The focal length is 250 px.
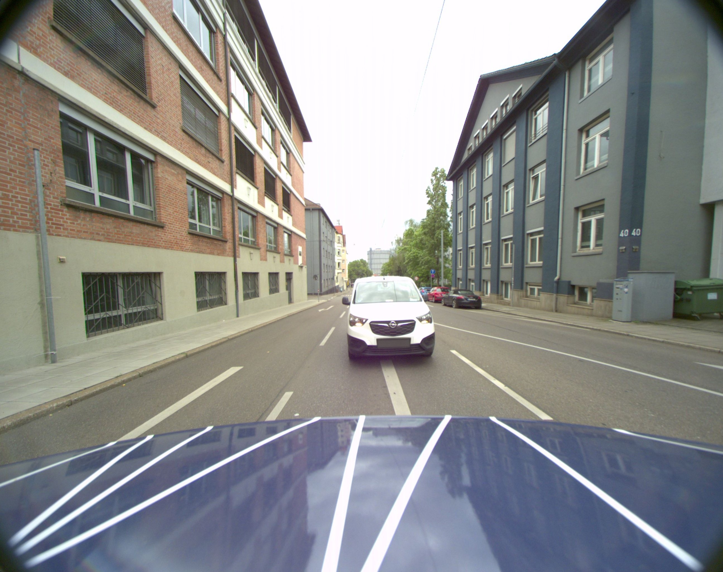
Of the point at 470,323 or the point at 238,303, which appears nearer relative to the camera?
the point at 470,323

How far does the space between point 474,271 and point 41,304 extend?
25.6 meters

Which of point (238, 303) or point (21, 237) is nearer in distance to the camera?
point (21, 237)

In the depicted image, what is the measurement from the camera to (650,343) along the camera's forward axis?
7291 millimetres

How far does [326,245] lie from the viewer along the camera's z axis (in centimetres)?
4475

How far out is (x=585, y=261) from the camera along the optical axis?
12.0 m

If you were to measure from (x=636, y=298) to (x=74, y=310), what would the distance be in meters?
17.4

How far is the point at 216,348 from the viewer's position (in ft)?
23.8

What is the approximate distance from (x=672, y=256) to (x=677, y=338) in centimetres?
469

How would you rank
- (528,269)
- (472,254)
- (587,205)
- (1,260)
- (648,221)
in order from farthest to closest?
(472,254) → (528,269) → (587,205) → (648,221) → (1,260)

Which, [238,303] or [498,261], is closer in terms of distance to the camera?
[238,303]

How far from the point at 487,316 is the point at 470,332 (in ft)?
18.1

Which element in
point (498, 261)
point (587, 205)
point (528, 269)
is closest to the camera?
point (587, 205)

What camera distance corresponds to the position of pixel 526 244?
16.3m

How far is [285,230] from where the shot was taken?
21.6m

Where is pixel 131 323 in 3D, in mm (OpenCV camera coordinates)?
(-6648, 994, 7296)

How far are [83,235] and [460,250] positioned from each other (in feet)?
92.1

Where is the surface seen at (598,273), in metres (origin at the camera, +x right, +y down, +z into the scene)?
(10.50, -0.68, 11.34)

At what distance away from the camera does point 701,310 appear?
347 inches

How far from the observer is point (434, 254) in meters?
40.6

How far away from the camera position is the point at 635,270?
9.87m

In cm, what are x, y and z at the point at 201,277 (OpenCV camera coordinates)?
(-655, -45, 1031)

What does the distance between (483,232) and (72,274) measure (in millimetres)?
24077
